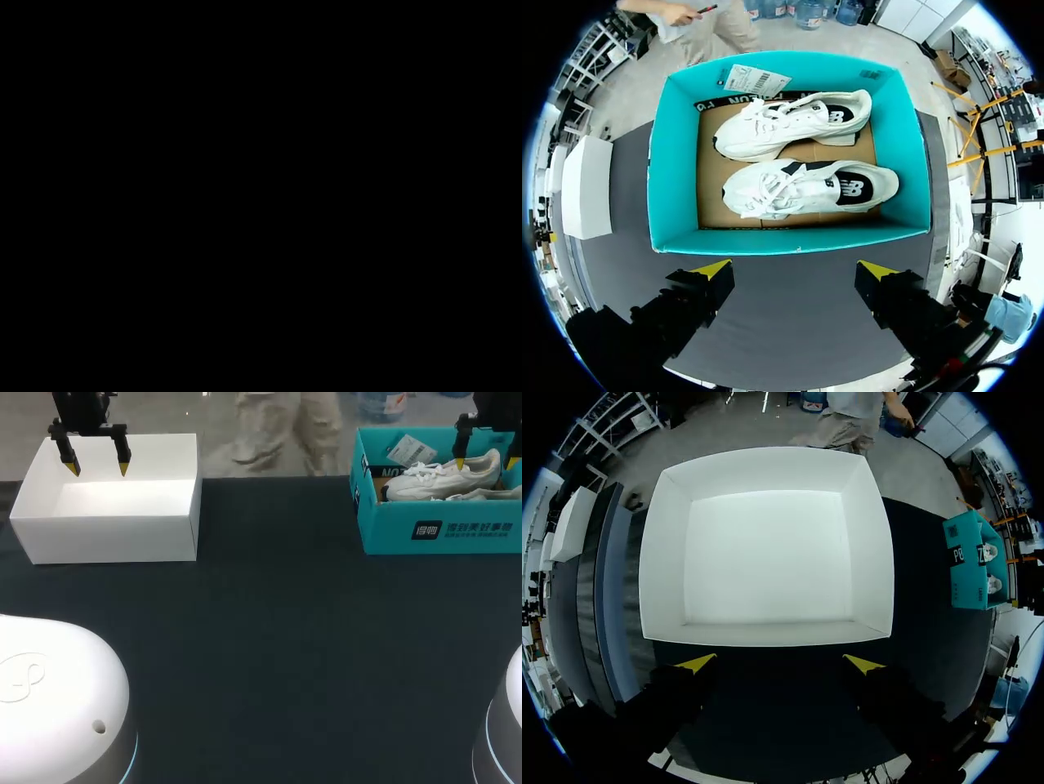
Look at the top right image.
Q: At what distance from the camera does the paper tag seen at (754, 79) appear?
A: 9.6 in
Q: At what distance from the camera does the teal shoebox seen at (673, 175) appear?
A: 9.2 in
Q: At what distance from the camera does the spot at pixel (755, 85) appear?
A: 10.4 in
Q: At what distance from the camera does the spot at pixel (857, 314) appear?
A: 13.9 in
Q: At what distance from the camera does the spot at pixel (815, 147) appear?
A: 13.2 in
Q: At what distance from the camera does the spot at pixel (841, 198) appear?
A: 11.3 in
